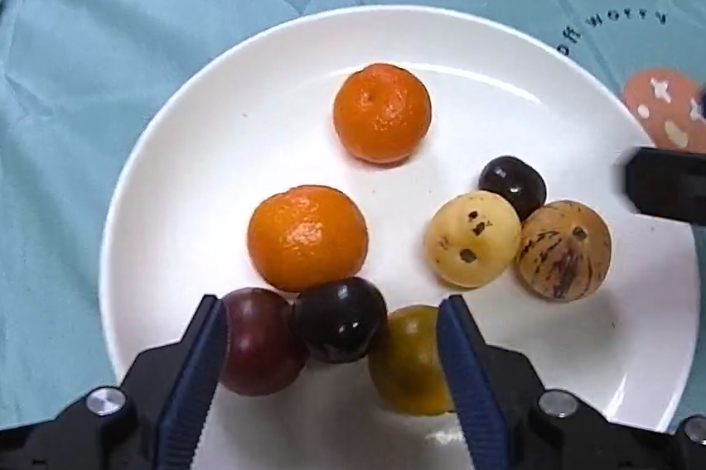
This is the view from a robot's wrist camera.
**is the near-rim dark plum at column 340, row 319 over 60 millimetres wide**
Nope

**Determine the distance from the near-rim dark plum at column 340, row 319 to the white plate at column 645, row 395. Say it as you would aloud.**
One hundred thirty-one millimetres

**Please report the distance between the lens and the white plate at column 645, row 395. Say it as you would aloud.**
One hundred sixty-three millimetres

